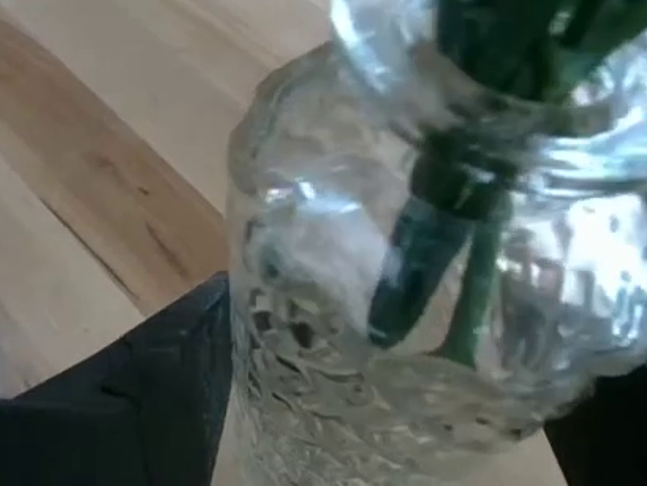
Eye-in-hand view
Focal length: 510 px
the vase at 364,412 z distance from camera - 7 cm
